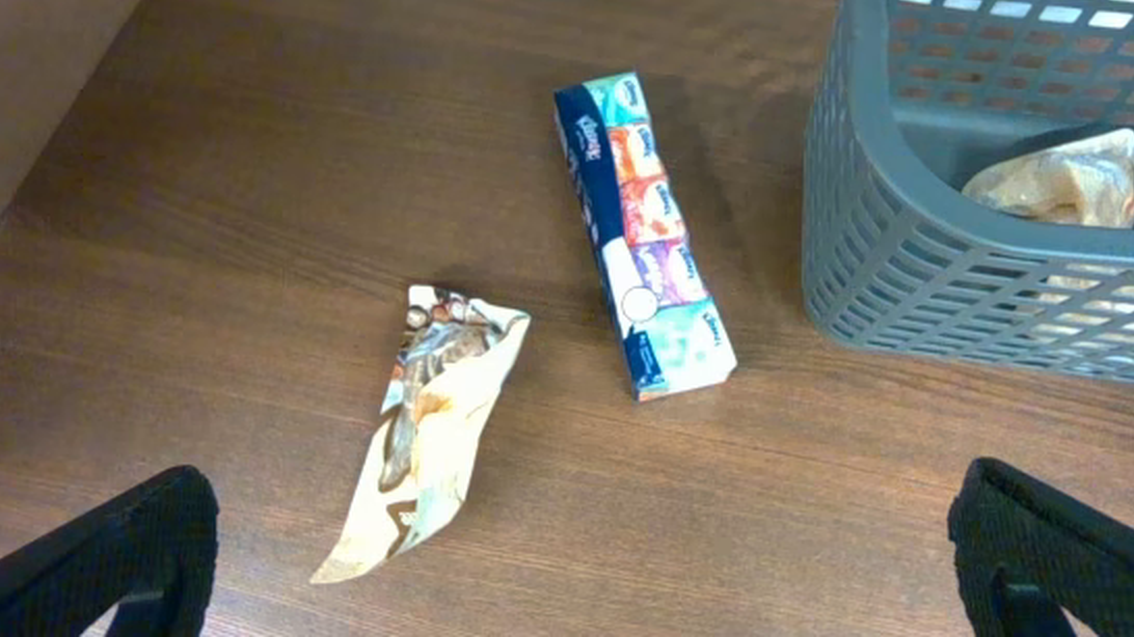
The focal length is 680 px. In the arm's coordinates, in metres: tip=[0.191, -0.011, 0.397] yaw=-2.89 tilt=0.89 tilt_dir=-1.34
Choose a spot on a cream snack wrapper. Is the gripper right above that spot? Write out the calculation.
Cream snack wrapper: at (464, 335)
Where the gripper would land: (603, 562)
Error right in the picture: about -0.101 m
Error up in the picture: about 0.147 m
Picture right, in the arm's axes = (cos(yaw), sin(yaw)) = (cos(-2.89), sin(-2.89)) = (-0.969, -0.249)
Picture up, in the arm's axes = (-sin(yaw), cos(yaw)) = (0.249, -0.969)
Move = error right * picture right + error up * picture up = -0.101 * (-0.969, -0.249) + 0.147 * (0.249, -0.969) = (0.134, -0.117) m
New position = tip + move = (0.191, -0.011) + (0.134, -0.117) = (0.325, -0.128) m
Length of the move = sqrt(0.134^2 + (-0.117)^2) = 0.178 m
Lined up (within 0.02 m)? 0.178 >= 0.02, so no
